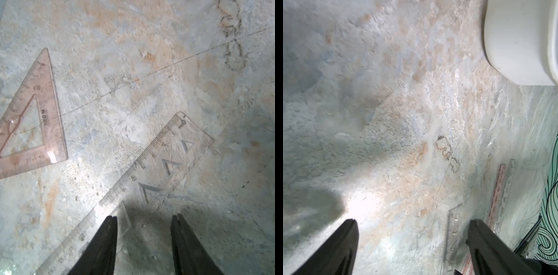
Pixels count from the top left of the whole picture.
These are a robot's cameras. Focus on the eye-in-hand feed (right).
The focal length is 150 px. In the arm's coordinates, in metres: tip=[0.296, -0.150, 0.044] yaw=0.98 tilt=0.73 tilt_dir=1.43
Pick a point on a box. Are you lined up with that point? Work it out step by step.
Box: at (524, 47)
Going straight down, the gripper lands at: (383, 200)
Error right in the picture ≈ 0.127 m
Error up in the picture ≈ 0.120 m
Picture right, in the arm's axes = (cos(yaw), sin(yaw)) = (cos(0.98), sin(0.98)) = (0.557, 0.830)
Picture up, in the arm's axes = (-sin(yaw), cos(yaw)) = (-0.830, 0.557)
Move = error right × picture right + error up × picture up = 0.127 × (0.557, 0.830) + 0.120 × (-0.830, 0.557) = (-0.029, 0.172) m
New position = tip + move = (0.296, -0.150) + (-0.029, 0.172) = (0.267, 0.022) m
Length of the move = √((-0.029)² + 0.172²) = 0.174 m
Lined up (within 0.02 m)? 0.174 ≥ 0.02, so no
